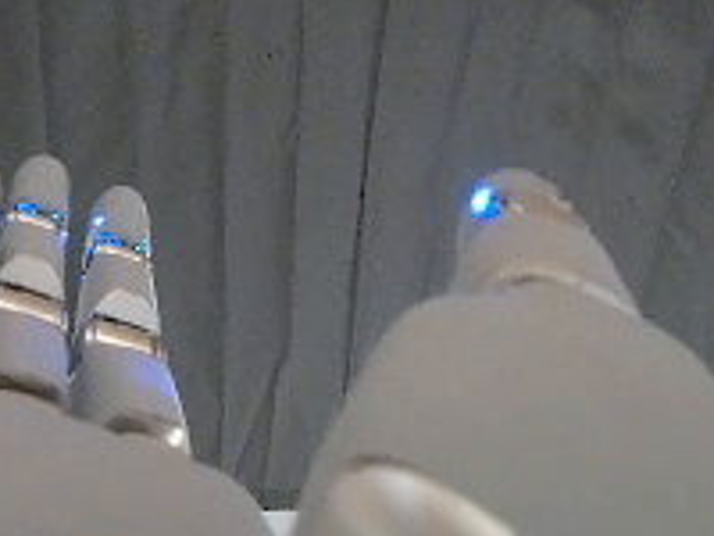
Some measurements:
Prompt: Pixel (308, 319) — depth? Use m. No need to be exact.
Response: ~1.03 metres

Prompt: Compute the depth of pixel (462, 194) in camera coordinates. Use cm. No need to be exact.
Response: ~103 centimetres

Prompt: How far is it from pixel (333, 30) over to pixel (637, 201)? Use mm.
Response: ~457 millimetres

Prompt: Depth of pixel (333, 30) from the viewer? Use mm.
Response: ~886 millimetres

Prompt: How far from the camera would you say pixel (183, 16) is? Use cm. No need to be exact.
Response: ~82 centimetres

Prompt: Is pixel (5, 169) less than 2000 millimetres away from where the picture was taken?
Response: yes

